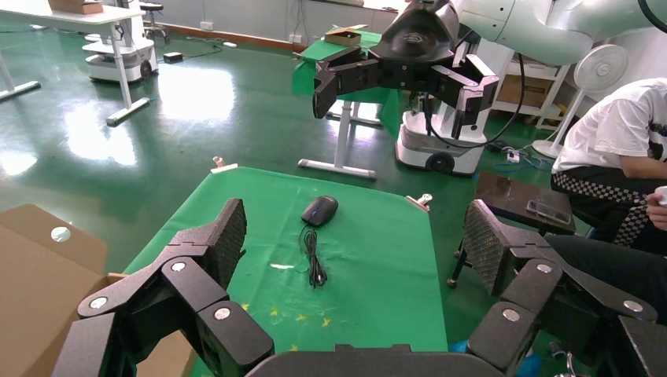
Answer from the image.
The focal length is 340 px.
**What's the 3D distance the point at column 414, row 173 to the point at column 226, row 131? In feet, please. Number only.**
4.4

**In three-dimensional space, how far apart are the point at column 554, row 107 and the point at column 199, row 60? In feet, please. Number only.**
11.7

**The point at column 362, row 261 — depth? In feet, please. Number only.**
2.2

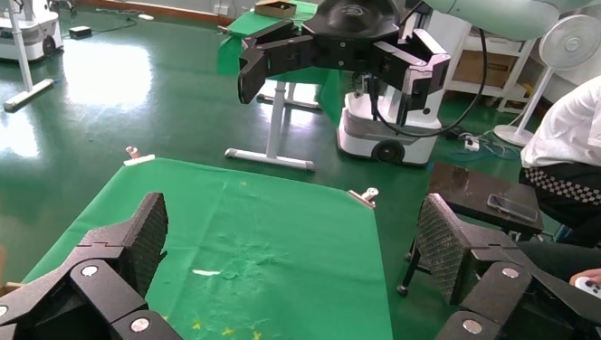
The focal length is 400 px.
**What's the 3D distance the point at column 226, row 235 to the point at column 302, row 192? In feet, please. Number only.**
0.7

**In three-dimensional space, how far apart are the point at column 193, row 59 and the point at column 432, row 330? In feet, please. Number only.**
9.1

**The point at column 55, row 85 — depth? In feet, please. Number only.**
8.4

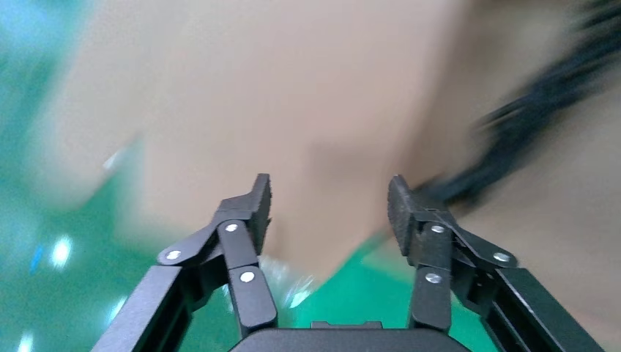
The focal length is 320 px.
**What's the 3D distance the point at column 217, row 94 to the point at column 218, row 59? In feet, please. Number only.**
0.1

**In three-dimensional space, how far apart are the point at column 240, row 38 and the point at column 206, row 47? In feet, please. Number only.**
0.1

**The point at column 217, row 94 — depth? In feet, please. Number only.**
0.9

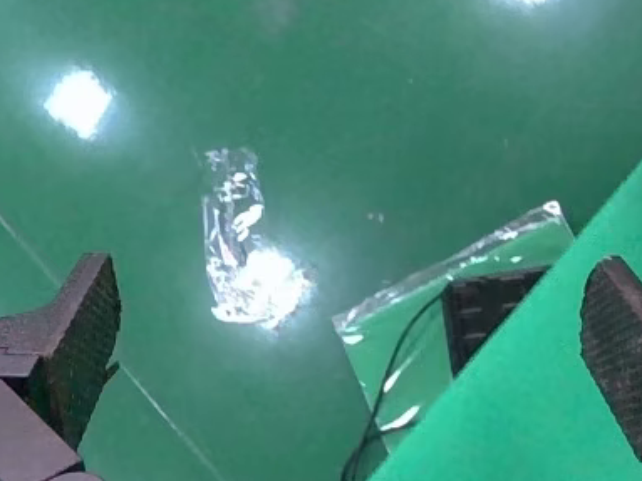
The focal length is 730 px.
**What's the 3D distance the point at column 287, row 210 to the point at column 488, row 166? In feet, please. Number only.**
0.3

**In three-dimensional space, how far apart are the point at column 233, row 47 and the point at column 186, row 352? In feet, please. Number only.**
0.5

**The point at column 186, row 352 — depth? In feet, please. Number only.**
1.2

